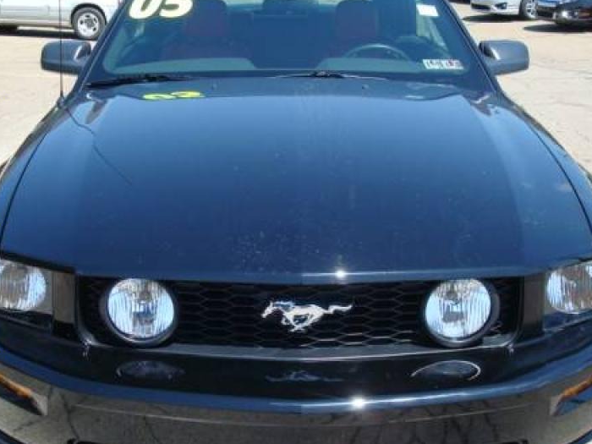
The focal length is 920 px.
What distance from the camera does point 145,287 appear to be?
93.9 inches

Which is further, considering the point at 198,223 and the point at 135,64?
the point at 135,64

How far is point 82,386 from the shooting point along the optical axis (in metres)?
2.37

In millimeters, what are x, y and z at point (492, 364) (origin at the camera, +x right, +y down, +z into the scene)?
(516, 373, 2421)

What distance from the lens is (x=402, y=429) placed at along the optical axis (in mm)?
2344

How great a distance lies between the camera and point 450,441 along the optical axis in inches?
94.1

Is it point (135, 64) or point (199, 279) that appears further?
point (135, 64)

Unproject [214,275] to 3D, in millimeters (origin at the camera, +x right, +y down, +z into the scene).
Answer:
(-210, 137, 2347)

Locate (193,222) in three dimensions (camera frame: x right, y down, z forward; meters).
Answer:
(-0.28, 0.00, 2.52)

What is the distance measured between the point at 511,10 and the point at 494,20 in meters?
0.93

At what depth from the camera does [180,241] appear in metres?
2.45

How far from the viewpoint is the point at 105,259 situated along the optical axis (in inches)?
94.6

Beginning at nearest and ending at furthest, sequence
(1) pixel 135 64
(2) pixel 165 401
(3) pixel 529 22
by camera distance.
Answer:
(2) pixel 165 401 → (1) pixel 135 64 → (3) pixel 529 22

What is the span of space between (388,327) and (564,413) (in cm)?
55

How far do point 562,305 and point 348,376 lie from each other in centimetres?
66

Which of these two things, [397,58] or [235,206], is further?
[397,58]

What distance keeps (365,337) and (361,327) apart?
3 cm

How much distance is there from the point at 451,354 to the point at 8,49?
15.2 metres

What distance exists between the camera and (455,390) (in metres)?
2.37

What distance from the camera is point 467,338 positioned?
7.98ft

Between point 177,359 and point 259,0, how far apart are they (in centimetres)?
234

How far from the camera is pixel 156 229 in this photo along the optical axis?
2497mm

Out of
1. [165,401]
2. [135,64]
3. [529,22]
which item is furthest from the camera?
[529,22]
